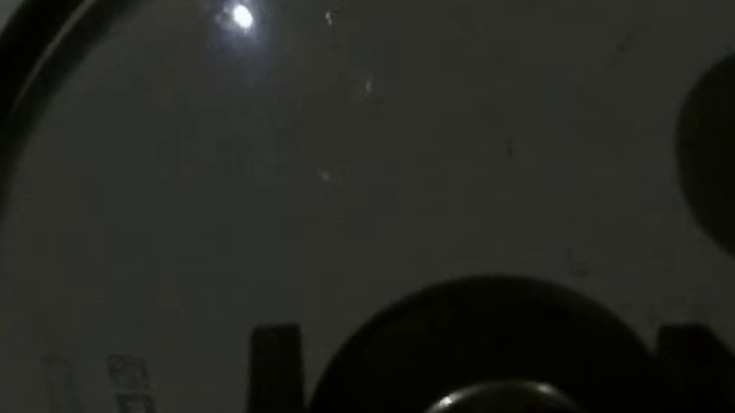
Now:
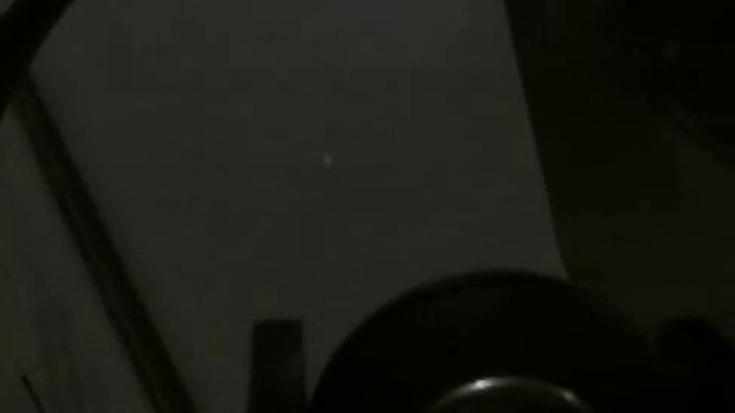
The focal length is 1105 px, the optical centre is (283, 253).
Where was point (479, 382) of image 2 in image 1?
moved
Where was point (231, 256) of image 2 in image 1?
out of view
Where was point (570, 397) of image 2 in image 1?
moved
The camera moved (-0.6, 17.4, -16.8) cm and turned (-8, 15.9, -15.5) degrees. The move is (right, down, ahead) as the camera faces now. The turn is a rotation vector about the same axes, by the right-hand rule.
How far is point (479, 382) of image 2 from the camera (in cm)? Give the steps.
In image 1: it moved, so can't triangulate
Depth ≈ 14.9 cm
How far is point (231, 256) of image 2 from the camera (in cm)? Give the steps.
In image 1: out of view, so can't triangulate
Depth ≈ 46.4 cm
